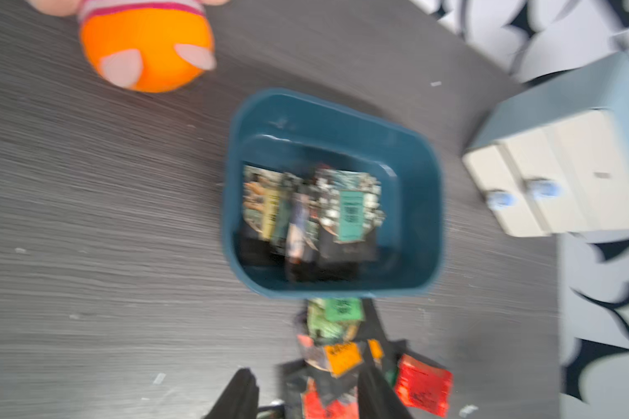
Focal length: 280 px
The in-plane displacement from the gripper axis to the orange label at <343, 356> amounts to 4.7 cm right and 15.9 cm down.
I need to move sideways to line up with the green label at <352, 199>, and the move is 5.4 cm right.
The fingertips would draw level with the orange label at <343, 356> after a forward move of 14.5 cm.
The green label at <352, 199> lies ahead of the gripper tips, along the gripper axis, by 20.8 cm.
